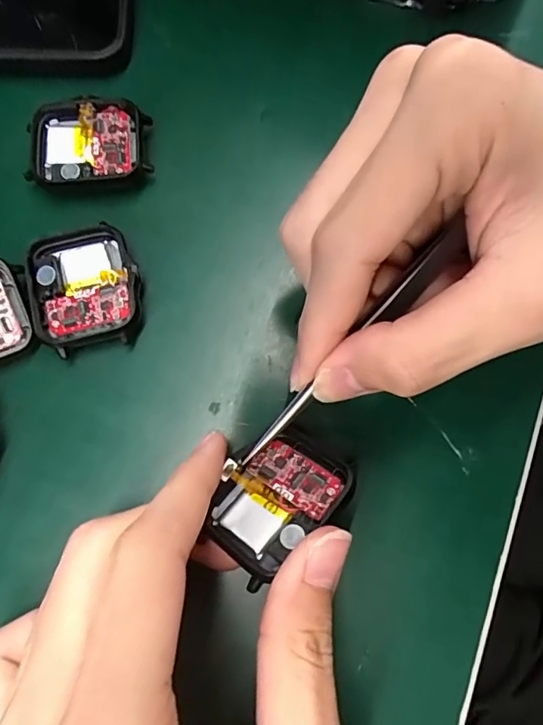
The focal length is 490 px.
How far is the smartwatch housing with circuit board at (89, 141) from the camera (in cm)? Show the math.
Edges: (29, 125), (153, 125)
True span ≈ 5.0 cm
Span in pixels = 153 - 29 = 124 px
Depth = focal length · true span / span in pixels = 490 · 5.0 / 124 = 19.8 cm
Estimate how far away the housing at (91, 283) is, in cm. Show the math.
Edges: (67, 233), (67, 359)
True span ≈ 4.7 cm
Span in pixels = 359 - 233 = 126 px
Depth = focal length · true span / span in pixels = 490 · 4.7 / 126 = 18.3 cm
